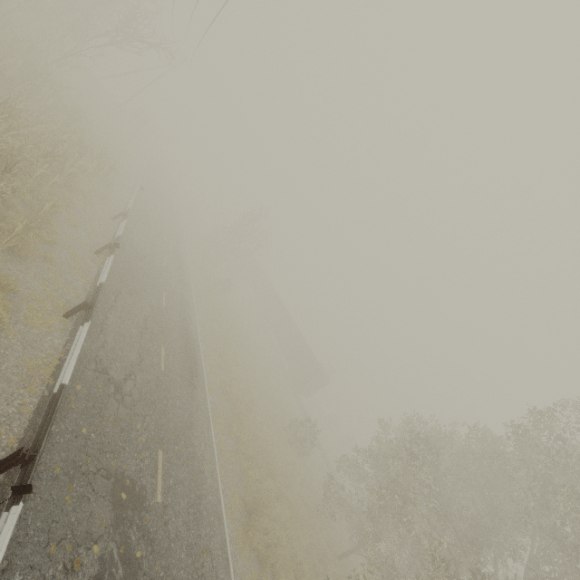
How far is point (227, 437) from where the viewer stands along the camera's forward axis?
48.4 ft

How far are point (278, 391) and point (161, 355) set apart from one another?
21644 mm

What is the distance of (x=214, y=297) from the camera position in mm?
29688

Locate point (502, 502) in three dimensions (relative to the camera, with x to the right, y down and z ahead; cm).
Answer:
(987, 987, 1347)

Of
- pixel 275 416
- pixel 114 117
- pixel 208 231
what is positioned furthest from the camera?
pixel 208 231

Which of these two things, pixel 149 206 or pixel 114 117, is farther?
pixel 114 117

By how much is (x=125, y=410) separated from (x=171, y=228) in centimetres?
2362

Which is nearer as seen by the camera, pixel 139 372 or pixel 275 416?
pixel 139 372

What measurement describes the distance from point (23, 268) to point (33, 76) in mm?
13926

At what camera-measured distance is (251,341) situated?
3303 cm

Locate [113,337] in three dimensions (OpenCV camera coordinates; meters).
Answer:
(-6.34, 1.71, 10.43)

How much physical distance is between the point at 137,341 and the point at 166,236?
16122 millimetres

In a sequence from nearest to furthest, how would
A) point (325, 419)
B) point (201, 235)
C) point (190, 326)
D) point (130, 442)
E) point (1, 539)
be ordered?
point (1, 539) < point (130, 442) < point (190, 326) < point (201, 235) < point (325, 419)

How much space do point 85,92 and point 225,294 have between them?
25.0m

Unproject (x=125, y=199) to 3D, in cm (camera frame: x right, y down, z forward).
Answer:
(-1227, -672, 2162)

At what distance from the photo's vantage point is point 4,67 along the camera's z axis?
16.2m

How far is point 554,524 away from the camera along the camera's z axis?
11.0 metres

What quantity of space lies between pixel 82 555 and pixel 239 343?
23.4 m

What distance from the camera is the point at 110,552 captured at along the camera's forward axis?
6.06 m

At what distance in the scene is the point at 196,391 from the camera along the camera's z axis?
548 inches

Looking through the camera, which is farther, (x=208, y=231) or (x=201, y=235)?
(x=208, y=231)

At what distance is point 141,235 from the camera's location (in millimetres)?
19734
